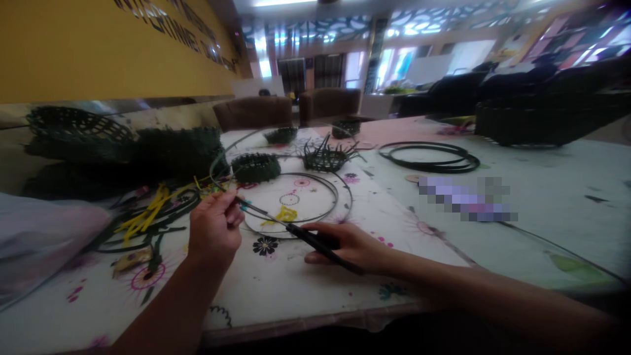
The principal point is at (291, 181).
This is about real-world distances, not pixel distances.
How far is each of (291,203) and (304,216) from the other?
0.064 metres

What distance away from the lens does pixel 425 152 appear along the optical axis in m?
0.605

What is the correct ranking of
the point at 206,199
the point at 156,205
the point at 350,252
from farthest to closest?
the point at 156,205 > the point at 206,199 > the point at 350,252

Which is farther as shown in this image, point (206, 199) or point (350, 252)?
point (206, 199)

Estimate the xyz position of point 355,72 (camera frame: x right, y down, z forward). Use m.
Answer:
(1.722, -3.906, 4.157)

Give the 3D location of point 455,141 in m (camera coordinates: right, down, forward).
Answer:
(0.727, -0.229, 0.678)

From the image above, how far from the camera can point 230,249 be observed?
0.203 metres

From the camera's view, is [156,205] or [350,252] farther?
[156,205]

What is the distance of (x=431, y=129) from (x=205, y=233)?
1175 millimetres

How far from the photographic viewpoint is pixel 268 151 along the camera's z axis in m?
0.792

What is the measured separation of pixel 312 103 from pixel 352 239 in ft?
5.686

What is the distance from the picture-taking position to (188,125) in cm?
125.4

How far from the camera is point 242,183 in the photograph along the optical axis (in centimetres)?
52.7

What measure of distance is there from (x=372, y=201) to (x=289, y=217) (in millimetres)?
217

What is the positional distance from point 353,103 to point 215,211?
191.2cm

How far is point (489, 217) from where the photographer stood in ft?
1.104

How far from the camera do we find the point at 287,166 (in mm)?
613

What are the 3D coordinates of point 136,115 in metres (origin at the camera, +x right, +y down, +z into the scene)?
(-0.800, -0.446, 0.785)

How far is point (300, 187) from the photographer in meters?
0.476

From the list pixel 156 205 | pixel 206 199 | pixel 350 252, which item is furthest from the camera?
pixel 156 205

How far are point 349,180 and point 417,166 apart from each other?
269 mm

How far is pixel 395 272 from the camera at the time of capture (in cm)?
18.5
